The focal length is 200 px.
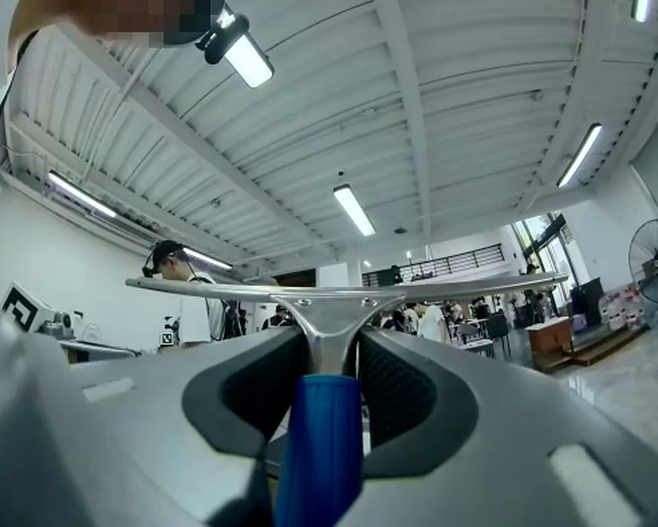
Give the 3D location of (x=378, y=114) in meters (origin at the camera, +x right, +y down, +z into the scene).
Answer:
(0.441, -1.304, 1.465)

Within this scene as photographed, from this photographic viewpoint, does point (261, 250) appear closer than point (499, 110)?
No

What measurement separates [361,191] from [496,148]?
180.6 centimetres

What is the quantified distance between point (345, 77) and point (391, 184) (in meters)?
1.493

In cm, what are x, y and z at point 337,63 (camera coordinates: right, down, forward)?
(5.1, -143.3, 104.4)

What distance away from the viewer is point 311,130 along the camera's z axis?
64.03 inches

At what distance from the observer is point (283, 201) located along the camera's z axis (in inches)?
105.65

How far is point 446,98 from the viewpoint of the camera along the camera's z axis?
49.30 inches

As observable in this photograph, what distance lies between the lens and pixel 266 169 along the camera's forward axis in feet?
6.841

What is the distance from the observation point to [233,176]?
78.97 inches

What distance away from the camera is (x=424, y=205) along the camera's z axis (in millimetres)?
2556

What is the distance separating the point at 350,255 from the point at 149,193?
375.3 cm

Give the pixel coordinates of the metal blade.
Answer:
(334, 287)

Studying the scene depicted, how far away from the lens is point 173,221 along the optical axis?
9.446 ft

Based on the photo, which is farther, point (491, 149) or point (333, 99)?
point (491, 149)

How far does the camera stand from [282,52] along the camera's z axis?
3.109 feet

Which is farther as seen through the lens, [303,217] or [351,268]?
[351,268]

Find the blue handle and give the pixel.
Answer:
(322, 459)

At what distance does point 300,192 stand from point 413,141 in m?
1.494
